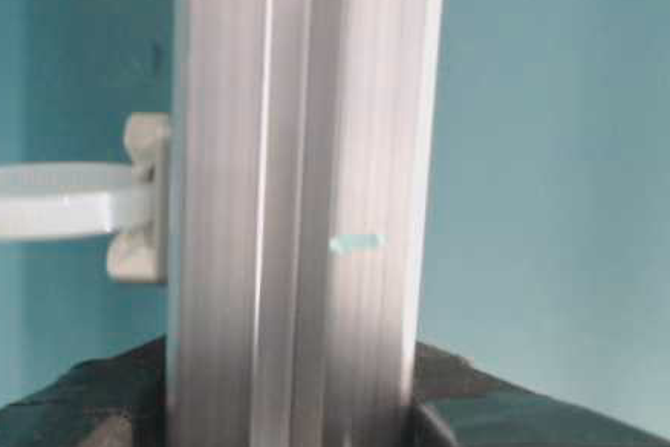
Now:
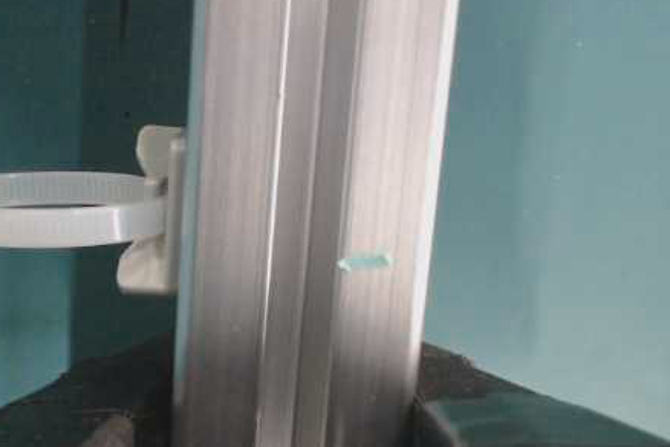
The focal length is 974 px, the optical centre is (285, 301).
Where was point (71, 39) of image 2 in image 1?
[123, 84]
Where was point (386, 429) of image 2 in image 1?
moved
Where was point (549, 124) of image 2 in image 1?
[451, 137]
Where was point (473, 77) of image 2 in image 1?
hidden
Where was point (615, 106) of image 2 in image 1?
[495, 123]
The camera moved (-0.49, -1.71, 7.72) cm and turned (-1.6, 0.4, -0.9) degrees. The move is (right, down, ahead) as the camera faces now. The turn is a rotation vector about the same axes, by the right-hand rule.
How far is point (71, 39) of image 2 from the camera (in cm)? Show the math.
In image 1: (123, 84)
Lens distortion: small
Corrected for the turn = (123, 84) rotated by (1.6, -0.4, 0.9) degrees = (119, 52)
Shift in x = 119 - 71 = 48 px
Pixels from centre = 119 - 285 = -166 px
Depth = (focal length × move right - pixels from centre × move ahead) / shift = (974 × (-0.49) - (-166) × 7.72) / 48 = (-477.26 - (-1281.52)) / 48 = 804.26 / 48 = 16.8 cm
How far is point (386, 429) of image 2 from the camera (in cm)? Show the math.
In image 1: it moved, so can't triangulate
Depth by eye ≈ 11.5 cm
